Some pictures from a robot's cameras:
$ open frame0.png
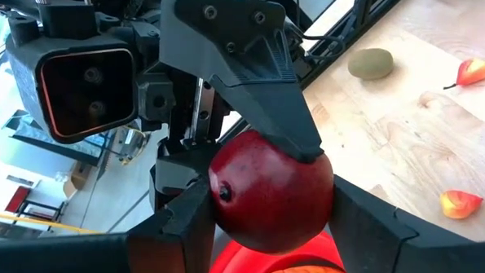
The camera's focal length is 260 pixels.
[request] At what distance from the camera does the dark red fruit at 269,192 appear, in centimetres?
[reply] 8.2 centimeters
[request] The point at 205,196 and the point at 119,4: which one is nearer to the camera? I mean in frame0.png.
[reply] the point at 205,196
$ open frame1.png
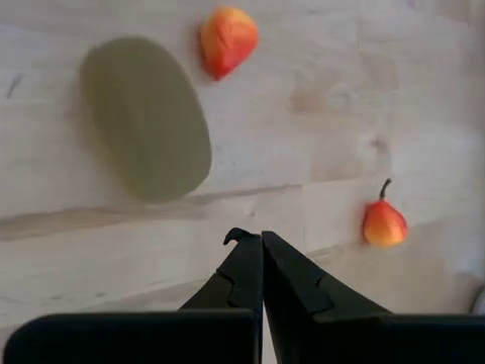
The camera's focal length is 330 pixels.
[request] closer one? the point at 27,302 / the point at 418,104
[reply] the point at 27,302
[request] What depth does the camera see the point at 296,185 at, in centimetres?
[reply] 21.8 centimeters
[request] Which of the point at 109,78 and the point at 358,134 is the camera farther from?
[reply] the point at 358,134
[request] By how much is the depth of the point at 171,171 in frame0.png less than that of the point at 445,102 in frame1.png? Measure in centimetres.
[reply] 16.8 centimeters
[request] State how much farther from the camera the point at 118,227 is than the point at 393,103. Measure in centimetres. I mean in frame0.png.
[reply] 312.5 centimeters
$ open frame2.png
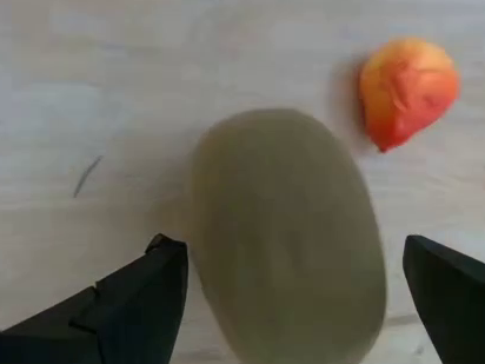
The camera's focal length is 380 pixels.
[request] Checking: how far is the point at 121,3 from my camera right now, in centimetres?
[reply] 11.1 centimeters
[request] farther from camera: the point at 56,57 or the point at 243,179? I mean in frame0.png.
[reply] the point at 56,57
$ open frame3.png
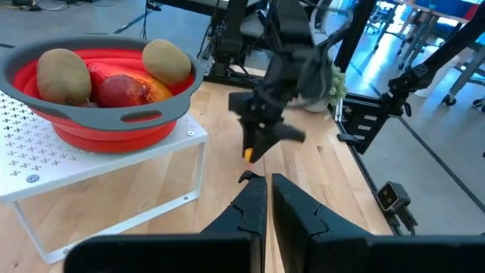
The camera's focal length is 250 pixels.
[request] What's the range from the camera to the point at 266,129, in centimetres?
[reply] 43.0 centimeters
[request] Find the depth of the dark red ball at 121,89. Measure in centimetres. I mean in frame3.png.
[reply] 26.2 centimeters
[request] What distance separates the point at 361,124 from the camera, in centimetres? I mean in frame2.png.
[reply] 13.5 centimeters
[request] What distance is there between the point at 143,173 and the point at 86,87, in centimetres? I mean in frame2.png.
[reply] 2.9 centimeters
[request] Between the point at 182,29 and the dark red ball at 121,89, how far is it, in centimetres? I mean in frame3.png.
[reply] 389.9 centimeters
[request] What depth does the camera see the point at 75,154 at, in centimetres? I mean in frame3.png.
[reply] 26.4 centimeters
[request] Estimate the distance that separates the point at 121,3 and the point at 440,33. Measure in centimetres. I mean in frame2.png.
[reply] 11.7 centimeters
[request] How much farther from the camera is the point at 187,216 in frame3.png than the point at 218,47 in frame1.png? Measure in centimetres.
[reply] 22.0 centimeters
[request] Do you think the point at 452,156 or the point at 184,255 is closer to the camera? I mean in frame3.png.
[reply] the point at 184,255
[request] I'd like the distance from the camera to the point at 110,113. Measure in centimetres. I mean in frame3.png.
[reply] 20.0 centimeters
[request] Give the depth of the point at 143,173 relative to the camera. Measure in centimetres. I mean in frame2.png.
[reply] 11.4 centimeters
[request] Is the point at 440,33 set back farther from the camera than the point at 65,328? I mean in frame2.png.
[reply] yes
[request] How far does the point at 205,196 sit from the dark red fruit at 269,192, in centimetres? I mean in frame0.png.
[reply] 2.0 centimeters
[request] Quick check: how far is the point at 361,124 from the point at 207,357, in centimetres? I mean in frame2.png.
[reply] 9.4 centimeters
